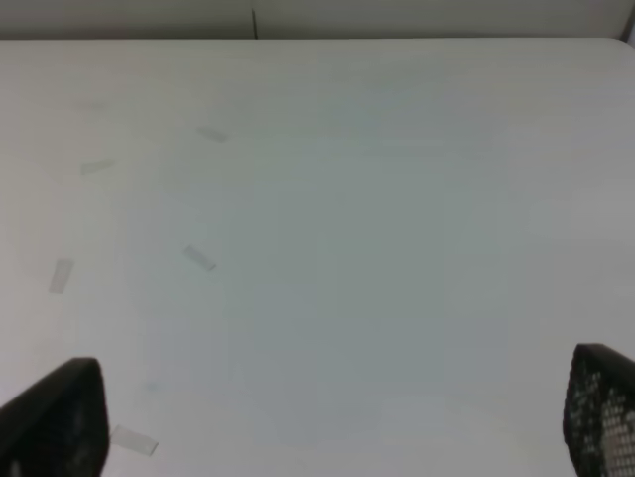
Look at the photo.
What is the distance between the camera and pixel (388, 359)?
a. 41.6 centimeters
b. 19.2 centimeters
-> a
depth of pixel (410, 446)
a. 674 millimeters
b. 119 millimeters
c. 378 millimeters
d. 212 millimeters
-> c
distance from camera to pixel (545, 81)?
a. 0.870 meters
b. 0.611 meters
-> b
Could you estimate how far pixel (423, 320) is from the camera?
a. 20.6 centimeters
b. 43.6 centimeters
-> b
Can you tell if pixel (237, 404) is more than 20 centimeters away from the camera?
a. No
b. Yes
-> b
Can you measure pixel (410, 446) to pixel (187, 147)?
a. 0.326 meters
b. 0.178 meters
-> a
